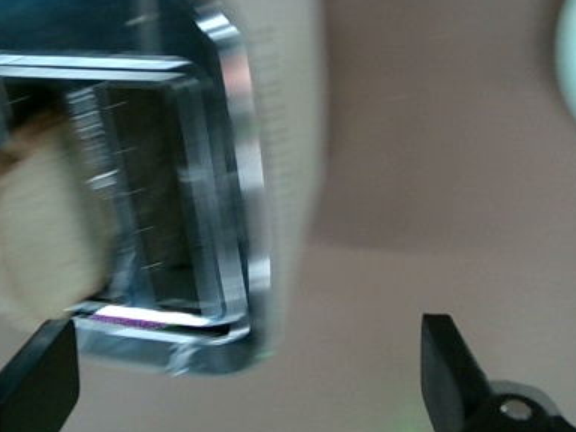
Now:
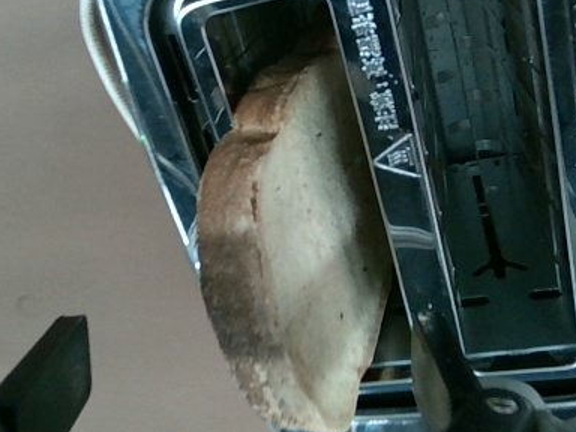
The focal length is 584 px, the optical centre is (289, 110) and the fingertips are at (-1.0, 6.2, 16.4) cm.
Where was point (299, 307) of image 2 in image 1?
[25, 257]
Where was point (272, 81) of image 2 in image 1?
[40, 117]
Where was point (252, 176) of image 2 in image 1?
out of view
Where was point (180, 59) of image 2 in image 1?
out of view
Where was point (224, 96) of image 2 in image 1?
[3, 120]
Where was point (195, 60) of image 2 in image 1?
out of view
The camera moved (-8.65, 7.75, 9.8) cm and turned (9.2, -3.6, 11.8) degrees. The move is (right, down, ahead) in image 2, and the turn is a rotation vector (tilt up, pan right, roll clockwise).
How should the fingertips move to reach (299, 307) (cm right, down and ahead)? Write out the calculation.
Same point in image 1: (25, 257)
Lens distortion: small
Corrected for the turn = (25, 257) rotated by (-9.2, 3.6, -11.8) degrees = (99, 407)
Parallax in x = 99 - 299 = -200 px
Pixels from centre = 99 - 289 = -190 px
Depth = (focal length * move right - pixels from centre * move ahead) / parallax = (584 * (-8.65) - (-190) * 9.8) / (-200) = (-5051.6 - (-1862)) / (-200) = -3189.6 / (-200) = 15.9 cm
Right of the camera = (x - centre x) * depth / focal length = (299 - 289) * 15.9 / 584 = 0.3 cm
Down from the camera = (y - centre y) * depth / focal length = (307 - 110) * 15.9 / 584 = 5.4 cm
Offset = (right, down, depth) - fingertips = (0.3, 5.4, 15.9) - (-1.0, 6.2, 16.4) = (1.3, -0.8, -0.5) cm
If I closed now, would that point be between the fingertips? yes
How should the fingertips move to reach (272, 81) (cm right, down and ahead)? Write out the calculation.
Same point in image 1: (40, 117)
Lens distortion: small
Corrected for the turn = (40, 117) rotated by (-9.2, 3.6, -11.8) degrees = (94, 257)
Parallax in x = 94 - 272 = -178 px
Pixels from centre = 94 - 289 = -195 px
Depth = (focal length * move right - pixels from centre * move ahead) / parallax = (584 * (-8.65) - (-195) * 9.8) / (-178) = (-5051.6 - (-1911)) / (-178) = -3140.6 / (-178) = 17.6 cm
Right of the camera = (x - centre x) * depth / focal length = (272 - 289) * 17.6 / 584 = -0.5 cm
Down from the camera = (y - centre y) * depth / focal length = (81 - 110) * 17.6 / 584 = -0.9 cm
Offset = (right, down, depth) - fingertips = (-0.5, -0.9, 17.6) - (-1.0, 6.2, 16.4) = (0.5, -7.1, 1.2) cm
If I closed now, would that point be between the fingertips? no
